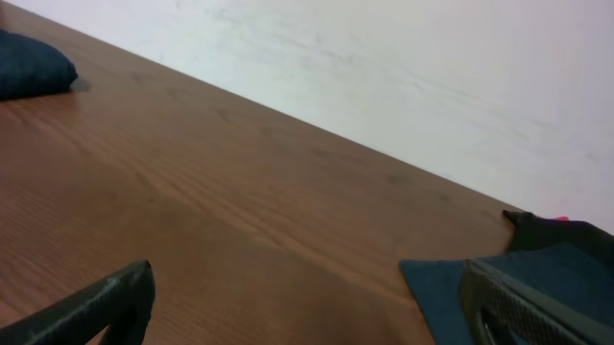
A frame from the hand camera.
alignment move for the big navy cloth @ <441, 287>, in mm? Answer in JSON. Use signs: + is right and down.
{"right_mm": 149, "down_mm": 184}

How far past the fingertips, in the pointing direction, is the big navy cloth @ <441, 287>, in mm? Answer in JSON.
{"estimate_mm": 184}

